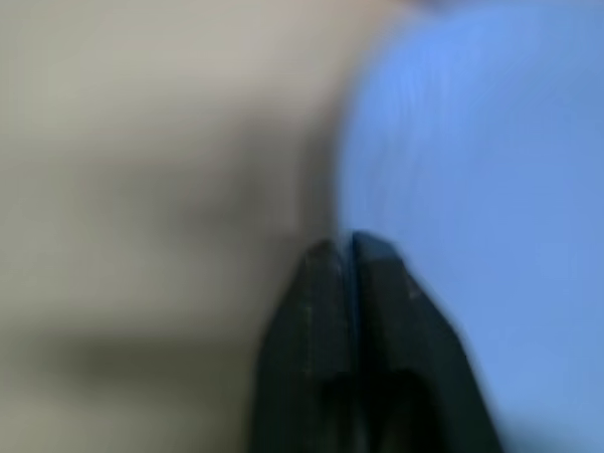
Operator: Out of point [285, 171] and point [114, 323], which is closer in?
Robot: The nearer one is point [114, 323].
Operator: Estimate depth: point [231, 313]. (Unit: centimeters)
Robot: About 10.3 cm from the camera.
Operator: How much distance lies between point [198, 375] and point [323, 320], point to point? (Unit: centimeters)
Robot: I'd say 4.5 cm.
